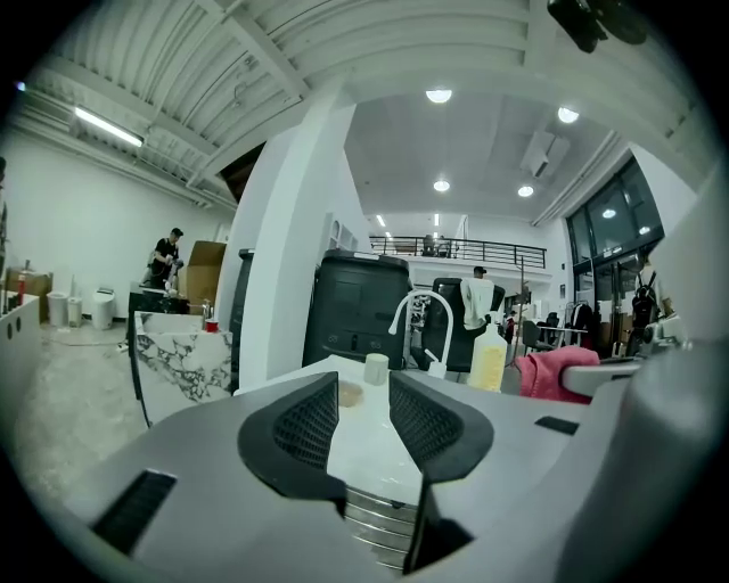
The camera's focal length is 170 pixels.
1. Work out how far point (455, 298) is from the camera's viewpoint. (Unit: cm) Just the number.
101.5
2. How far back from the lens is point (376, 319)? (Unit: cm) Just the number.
91.5
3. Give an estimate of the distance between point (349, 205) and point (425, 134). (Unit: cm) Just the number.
327.1
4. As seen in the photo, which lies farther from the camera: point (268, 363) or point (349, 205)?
point (349, 205)
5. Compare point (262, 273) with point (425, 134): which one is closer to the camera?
point (262, 273)
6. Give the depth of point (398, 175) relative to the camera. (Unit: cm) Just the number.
501.0
